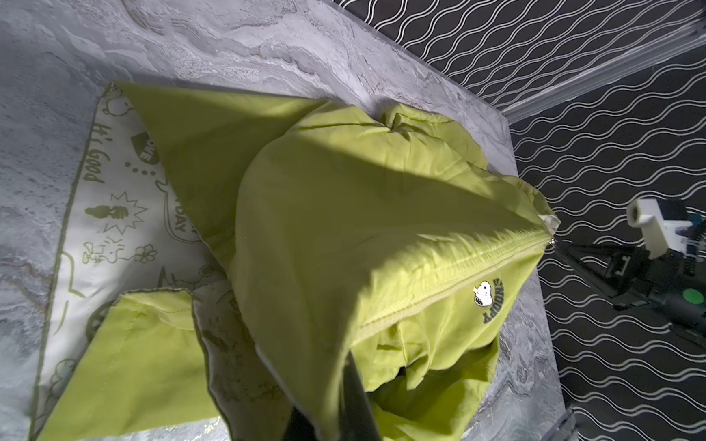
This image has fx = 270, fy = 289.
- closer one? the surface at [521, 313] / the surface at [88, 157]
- The surface at [88, 157].
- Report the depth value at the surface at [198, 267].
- 0.236 m.
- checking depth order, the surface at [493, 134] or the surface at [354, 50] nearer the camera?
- The surface at [354, 50].
